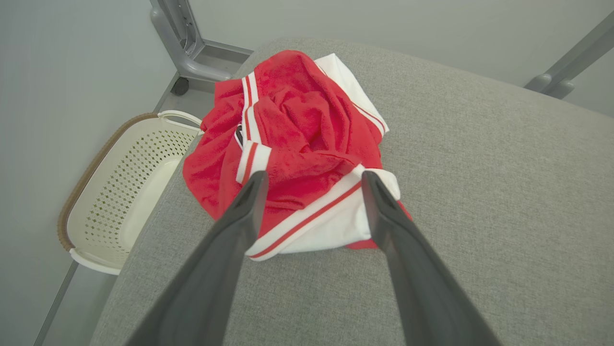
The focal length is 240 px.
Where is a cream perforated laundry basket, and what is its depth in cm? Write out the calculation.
Location: (119, 192)
Opposite edges: (77, 262), (166, 110)
Apparent size = sqrt((166 - 77)^2 + (262 - 110)^2) = 176 px
Physical size ≈ 32.9 cm
Depth = focal length * physical size / apparent size = 240 * 32.9 / 176 = 44.9 cm
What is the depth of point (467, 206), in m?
0.224
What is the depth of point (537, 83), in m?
0.571
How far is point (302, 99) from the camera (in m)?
0.211
